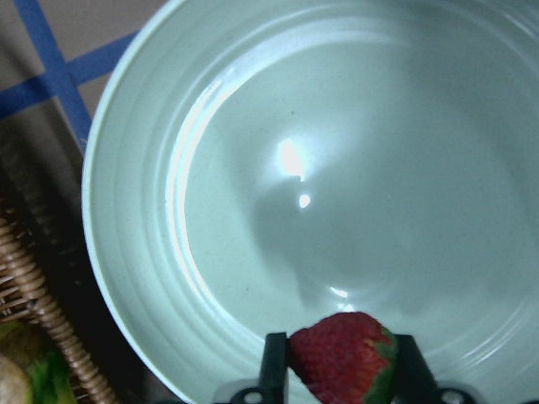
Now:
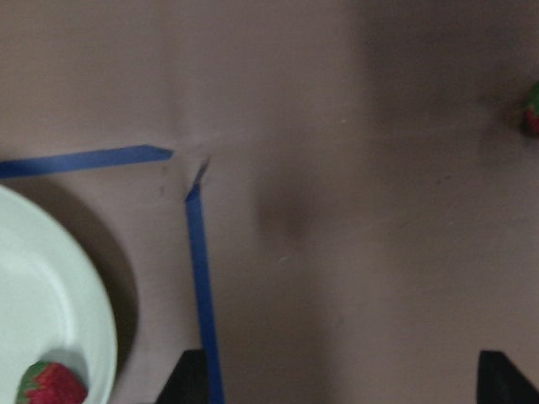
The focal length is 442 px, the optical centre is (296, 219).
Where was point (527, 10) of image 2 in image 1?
out of view
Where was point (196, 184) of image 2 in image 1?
out of view
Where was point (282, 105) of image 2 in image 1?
out of view
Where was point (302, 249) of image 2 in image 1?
out of view
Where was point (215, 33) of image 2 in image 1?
out of view
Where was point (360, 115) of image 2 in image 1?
out of view
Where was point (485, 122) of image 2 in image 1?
out of view
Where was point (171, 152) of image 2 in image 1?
out of view
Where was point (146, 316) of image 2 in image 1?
out of view
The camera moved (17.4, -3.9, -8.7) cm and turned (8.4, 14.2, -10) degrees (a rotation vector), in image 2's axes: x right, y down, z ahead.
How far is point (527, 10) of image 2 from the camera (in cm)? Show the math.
In image 1: out of view, so can't triangulate
Depth ≈ 26.9 cm
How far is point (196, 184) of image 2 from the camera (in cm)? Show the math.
In image 1: out of view, so can't triangulate
Depth ≈ 26.1 cm
